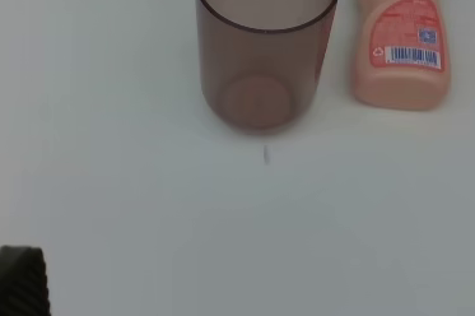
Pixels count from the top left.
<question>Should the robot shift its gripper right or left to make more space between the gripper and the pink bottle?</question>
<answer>left</answer>
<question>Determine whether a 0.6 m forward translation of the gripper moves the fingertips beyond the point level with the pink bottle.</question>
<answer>yes</answer>
